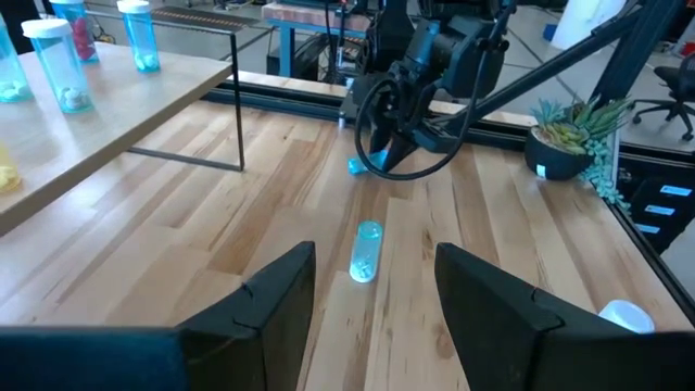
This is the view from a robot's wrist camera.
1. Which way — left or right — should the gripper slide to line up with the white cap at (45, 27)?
Left
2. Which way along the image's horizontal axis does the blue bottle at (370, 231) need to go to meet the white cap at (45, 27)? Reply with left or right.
Left
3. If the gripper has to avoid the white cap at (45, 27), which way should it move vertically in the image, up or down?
Down
